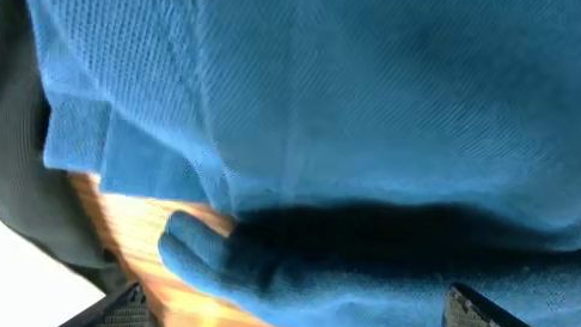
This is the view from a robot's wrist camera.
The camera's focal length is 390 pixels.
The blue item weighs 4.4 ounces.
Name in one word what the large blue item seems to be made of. fabric
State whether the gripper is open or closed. open
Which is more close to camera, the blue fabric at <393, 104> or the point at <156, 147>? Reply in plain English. The blue fabric at <393, 104> and the point at <156, 147> differ in depth, and the closer of them is the blue fabric at <393, 104>.
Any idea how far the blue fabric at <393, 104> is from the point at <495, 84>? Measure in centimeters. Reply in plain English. The Euclidean distance from the blue fabric at <393, 104> to the point at <495, 84> measures 3 cm.
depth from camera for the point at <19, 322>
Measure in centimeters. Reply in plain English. The depth at the point at <19, 322> is 24 cm.
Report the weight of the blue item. 4.4 ounces
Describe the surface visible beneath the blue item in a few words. light brown, wood-like surface
